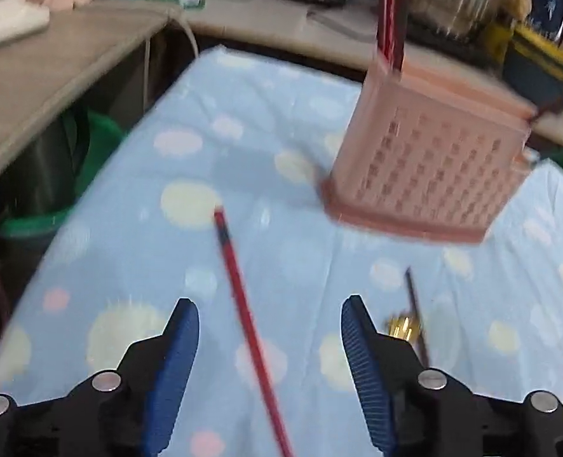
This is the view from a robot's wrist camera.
The camera is separated from point (328,438) by 0.218 m.
distance from point (521,20) to point (117,397) is roughly 1.180 m
Looking at point (103,391) and point (236,172), what sits nearer the lens is point (103,391).
The vector from point (0,249) to point (236,172) has a length of 0.432 m.
The camera's distance to point (521,20) is greater than its distance to point (182,14) by 0.177 m.
From the viewpoint of this photo, point (117,397) is 0.071 m away.
